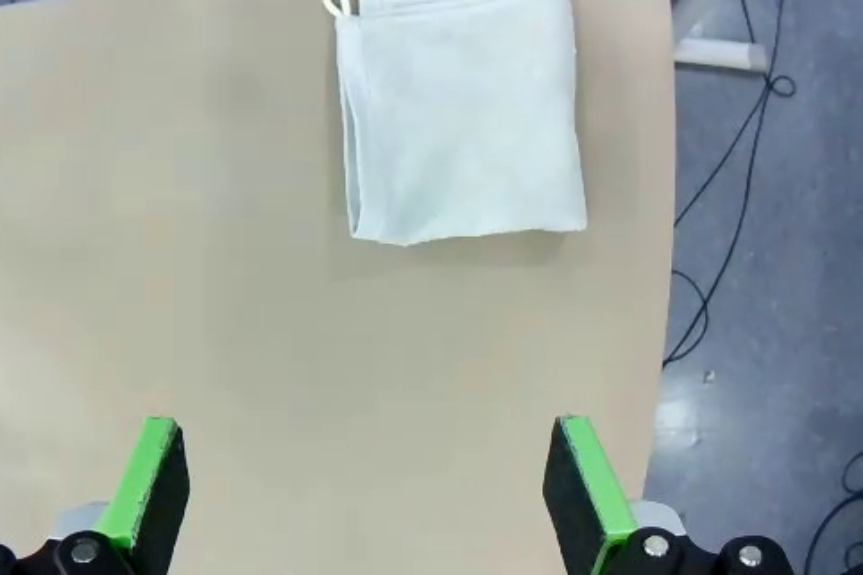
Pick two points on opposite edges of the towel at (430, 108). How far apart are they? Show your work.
Actual span ≈ 16.6 cm
Opposite edges: (342, 116), (574, 96)
Apparent span = √((574 - 342)² + (116 - 96)²) = 233 px
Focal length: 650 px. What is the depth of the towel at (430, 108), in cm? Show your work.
Distance = focal length · actual span / apparent span = 650 · 16.6 / 233 = 46.3 cm
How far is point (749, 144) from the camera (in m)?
1.217
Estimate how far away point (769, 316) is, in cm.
121.2
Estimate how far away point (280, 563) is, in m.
0.502
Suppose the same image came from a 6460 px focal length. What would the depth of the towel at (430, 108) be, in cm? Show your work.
Distance = focal length · actual span / apparent span = 6460 · 16.6 / 233 = 460.2 cm
